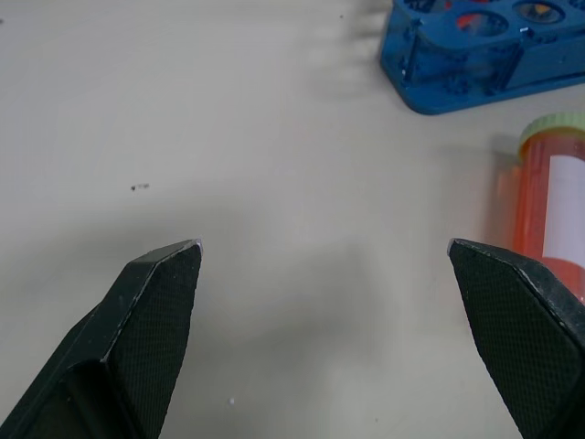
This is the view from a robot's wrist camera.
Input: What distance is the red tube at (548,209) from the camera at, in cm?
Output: I'd estimate 14.7 centimeters.
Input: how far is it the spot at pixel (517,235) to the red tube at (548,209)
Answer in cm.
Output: ~1.5 centimeters
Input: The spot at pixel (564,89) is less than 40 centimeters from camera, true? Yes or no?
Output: Yes
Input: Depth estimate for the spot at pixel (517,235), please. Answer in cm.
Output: It's 15.2 centimeters away.
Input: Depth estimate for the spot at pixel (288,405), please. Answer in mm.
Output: Roughly 119 millimeters from the viewpoint.
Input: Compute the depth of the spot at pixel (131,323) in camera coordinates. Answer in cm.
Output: The camera is 6.3 centimeters from the spot at pixel (131,323).
